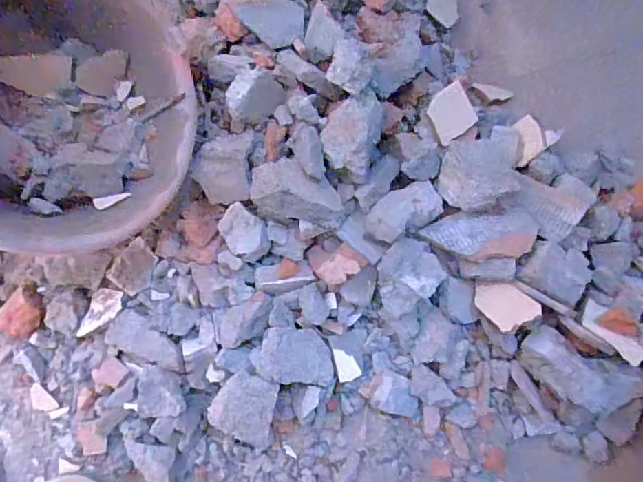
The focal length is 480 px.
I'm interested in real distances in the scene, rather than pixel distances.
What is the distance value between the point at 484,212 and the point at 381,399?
7.84 inches

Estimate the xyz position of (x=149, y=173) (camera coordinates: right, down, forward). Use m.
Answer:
(-0.153, -0.060, 0.431)

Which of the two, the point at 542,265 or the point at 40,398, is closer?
the point at 542,265

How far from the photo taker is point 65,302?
0.487 m

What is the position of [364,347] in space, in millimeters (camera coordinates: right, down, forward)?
(42, 104, 475)

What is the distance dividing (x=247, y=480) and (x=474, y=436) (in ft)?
0.734

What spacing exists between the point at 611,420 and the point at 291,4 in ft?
1.624

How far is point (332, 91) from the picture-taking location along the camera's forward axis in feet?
1.468

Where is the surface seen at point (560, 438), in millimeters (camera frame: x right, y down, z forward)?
(228, 189, 462)

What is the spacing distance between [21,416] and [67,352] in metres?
0.077

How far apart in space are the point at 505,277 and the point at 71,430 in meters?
0.448

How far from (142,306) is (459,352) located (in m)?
0.315

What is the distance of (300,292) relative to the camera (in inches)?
18.41

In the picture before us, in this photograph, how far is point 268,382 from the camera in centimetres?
45.2

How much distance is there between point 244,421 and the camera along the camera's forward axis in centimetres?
44.7

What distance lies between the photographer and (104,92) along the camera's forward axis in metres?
0.440

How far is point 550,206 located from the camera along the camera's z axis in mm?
451

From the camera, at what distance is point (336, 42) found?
45.2 centimetres

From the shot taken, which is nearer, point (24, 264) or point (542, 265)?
point (542, 265)

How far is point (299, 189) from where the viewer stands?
431mm
